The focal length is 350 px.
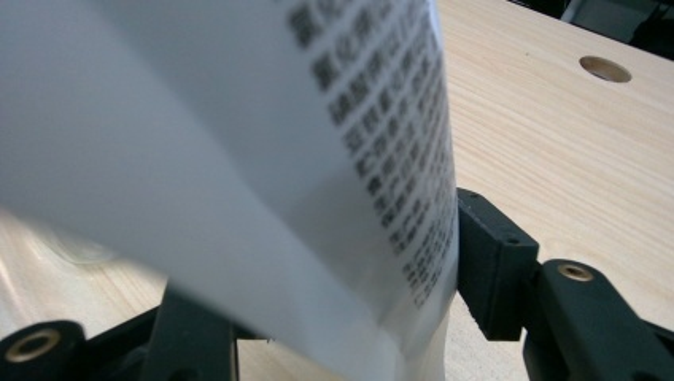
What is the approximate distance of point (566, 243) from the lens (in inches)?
7.94

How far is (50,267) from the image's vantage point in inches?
6.40

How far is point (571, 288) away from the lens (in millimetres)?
63

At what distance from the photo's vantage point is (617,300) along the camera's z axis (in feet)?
0.197

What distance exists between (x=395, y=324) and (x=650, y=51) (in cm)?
116.3

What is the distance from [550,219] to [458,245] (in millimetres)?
160

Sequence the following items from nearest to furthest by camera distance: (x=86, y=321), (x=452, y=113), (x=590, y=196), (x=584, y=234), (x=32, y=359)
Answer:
(x=32, y=359) < (x=86, y=321) < (x=584, y=234) < (x=590, y=196) < (x=452, y=113)

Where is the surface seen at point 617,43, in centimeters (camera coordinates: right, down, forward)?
(31.9, -16.7, 39.0)

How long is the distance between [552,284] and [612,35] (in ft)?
5.640

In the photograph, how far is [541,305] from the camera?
0.221 ft

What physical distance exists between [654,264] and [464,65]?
21.2cm

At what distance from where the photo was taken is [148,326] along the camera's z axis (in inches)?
2.68

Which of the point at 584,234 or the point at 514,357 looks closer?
the point at 514,357

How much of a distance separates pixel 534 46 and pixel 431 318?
386 millimetres

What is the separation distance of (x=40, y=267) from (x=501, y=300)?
19.7cm

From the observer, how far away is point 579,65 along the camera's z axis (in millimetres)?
345

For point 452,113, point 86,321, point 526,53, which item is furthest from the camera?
point 526,53

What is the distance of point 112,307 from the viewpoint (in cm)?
15.4

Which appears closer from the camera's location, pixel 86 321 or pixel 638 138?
pixel 86 321

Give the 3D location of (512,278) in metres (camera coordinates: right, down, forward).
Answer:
(0.037, 0.019, 0.073)

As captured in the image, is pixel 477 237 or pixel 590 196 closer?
pixel 477 237

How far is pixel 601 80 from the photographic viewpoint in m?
0.331

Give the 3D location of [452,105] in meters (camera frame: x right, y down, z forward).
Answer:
(0.094, -0.069, 0.279)
